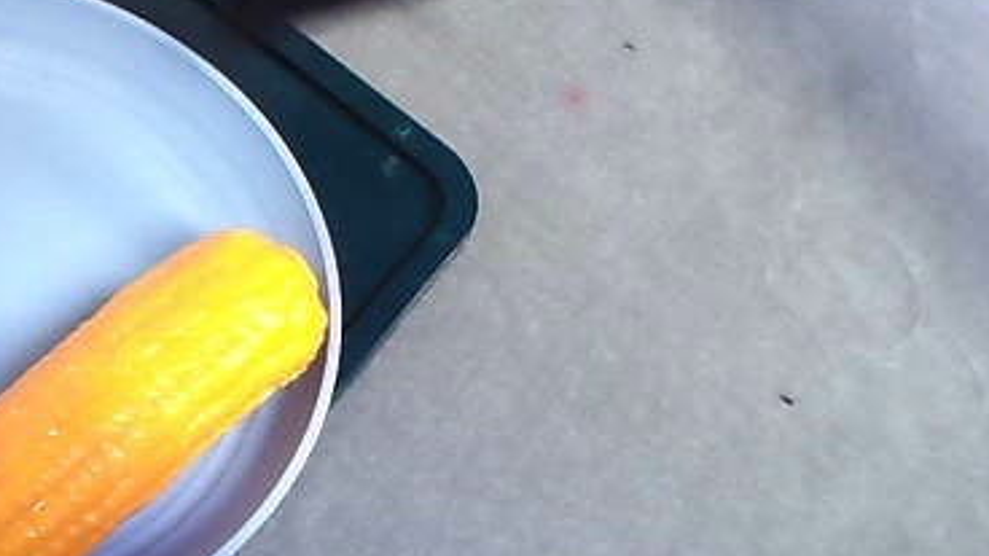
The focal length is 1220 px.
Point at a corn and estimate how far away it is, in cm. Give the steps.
Position in the image: (197, 342)
Endpoints: (26, 374), (141, 506)
Apparent span = √((141 - 26)² + (506 - 374)²) = 175 px
True span ≈ 4.2 cm
Depth = focal length × true span / apparent span = 1220 × 4.2 / 175 = 29.3 cm
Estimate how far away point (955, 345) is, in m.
0.460
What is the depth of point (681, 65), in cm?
47.7
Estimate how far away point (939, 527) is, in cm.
42.3
